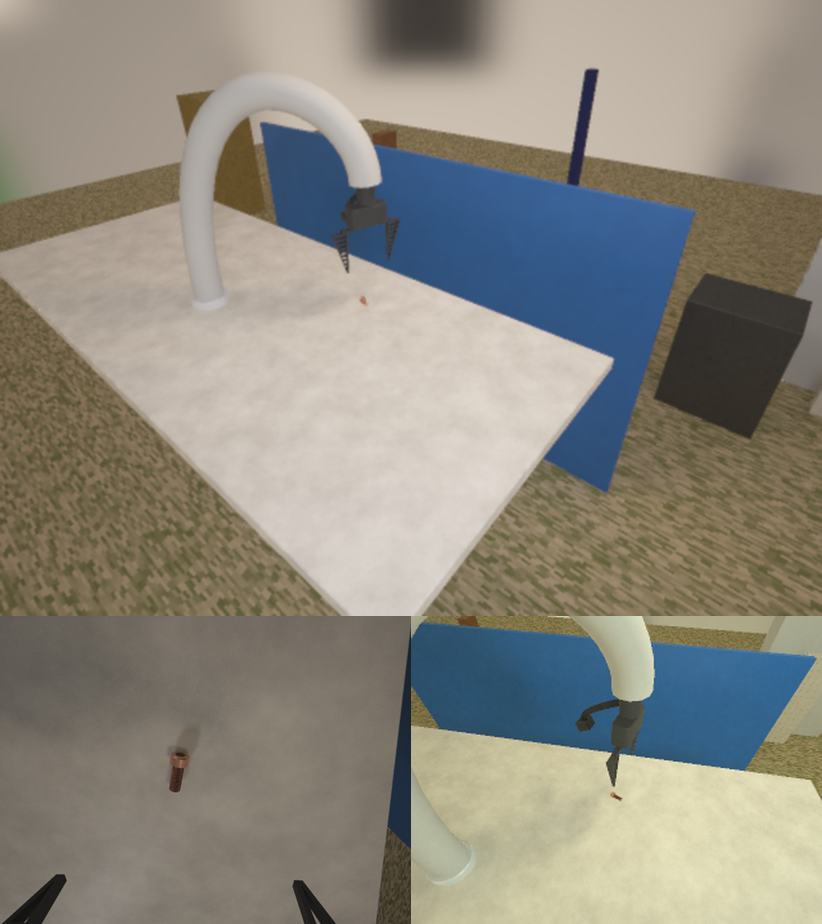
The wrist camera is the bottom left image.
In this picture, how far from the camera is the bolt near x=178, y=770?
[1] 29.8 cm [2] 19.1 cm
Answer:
2
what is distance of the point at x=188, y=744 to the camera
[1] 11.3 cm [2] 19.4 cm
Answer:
2
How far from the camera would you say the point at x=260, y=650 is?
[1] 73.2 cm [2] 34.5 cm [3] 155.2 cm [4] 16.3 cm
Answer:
4
